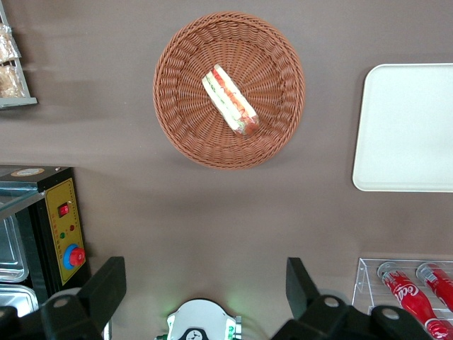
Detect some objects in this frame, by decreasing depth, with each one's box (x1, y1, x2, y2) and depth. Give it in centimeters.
- clear plastic bin: [352, 258, 453, 322]; 69.2 cm
- red soda bottle: [416, 263, 453, 312]; 62.9 cm
- clear plastic container: [0, 284, 38, 317]; 62.3 cm
- clear plastic container: [0, 215, 28, 283]; 60.5 cm
- white tray: [352, 64, 453, 192]; 57.9 cm
- red soda bottle: [377, 262, 453, 340]; 56.6 cm
- brown wicker basket: [153, 12, 305, 169]; 54.8 cm
- wrapped sandwich: [202, 64, 259, 136]; 47.2 cm

